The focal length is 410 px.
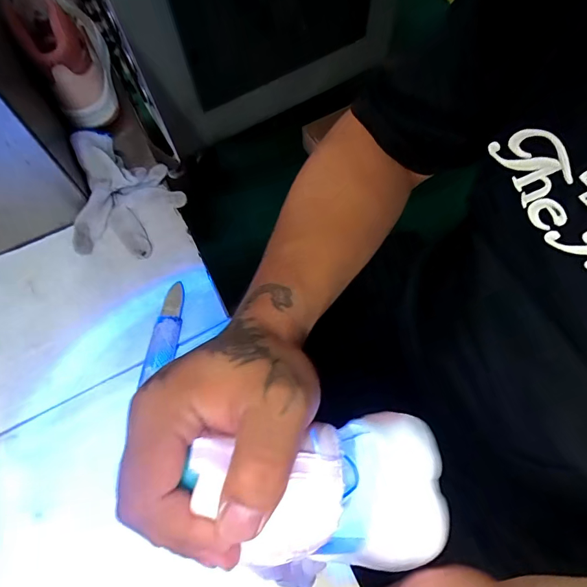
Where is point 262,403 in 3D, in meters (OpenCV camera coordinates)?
(-0.013, 0.048, 0.179)

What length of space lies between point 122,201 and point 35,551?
36.5cm

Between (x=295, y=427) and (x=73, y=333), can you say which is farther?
(x=73, y=333)

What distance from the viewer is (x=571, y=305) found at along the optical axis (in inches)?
11.42

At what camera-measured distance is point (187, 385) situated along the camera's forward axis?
188mm

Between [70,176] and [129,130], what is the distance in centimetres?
14.9

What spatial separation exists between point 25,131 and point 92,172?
110mm

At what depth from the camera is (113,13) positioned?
0.84 m

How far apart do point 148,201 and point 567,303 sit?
1.420 feet

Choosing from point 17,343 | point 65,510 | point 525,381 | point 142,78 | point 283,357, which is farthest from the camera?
point 142,78

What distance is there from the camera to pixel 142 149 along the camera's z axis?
1.833 ft

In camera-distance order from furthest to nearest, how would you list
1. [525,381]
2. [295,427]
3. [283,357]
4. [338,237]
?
[525,381] → [338,237] → [283,357] → [295,427]

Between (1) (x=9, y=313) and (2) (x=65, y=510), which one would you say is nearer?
(2) (x=65, y=510)

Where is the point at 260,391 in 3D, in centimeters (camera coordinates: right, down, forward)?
(-1.5, 4.3, 18.3)

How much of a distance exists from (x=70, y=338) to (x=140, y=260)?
0.11 m

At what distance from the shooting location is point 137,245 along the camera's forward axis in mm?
471

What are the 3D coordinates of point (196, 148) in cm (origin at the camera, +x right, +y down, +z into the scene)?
(-30.6, -45.7, 129.5)

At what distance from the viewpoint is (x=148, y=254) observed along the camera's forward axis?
18.43 inches

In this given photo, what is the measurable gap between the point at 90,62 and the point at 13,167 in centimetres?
20.0

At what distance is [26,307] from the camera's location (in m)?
0.45

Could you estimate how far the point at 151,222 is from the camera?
478 millimetres

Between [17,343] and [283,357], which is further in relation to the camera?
[17,343]

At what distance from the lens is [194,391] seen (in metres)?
0.19
